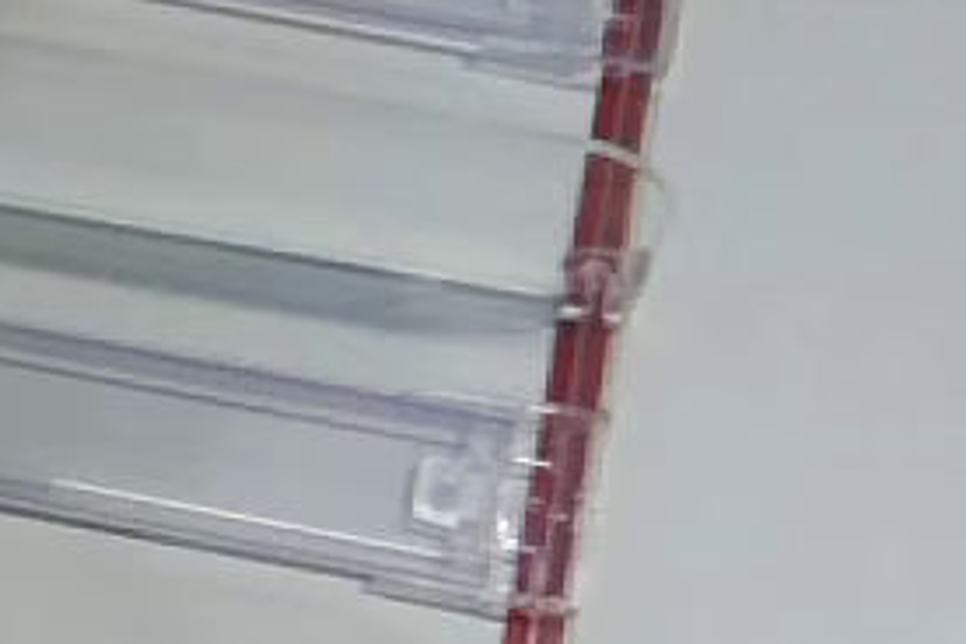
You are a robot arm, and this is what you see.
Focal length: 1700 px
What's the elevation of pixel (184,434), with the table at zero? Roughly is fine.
0 centimetres

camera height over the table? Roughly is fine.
29 centimetres

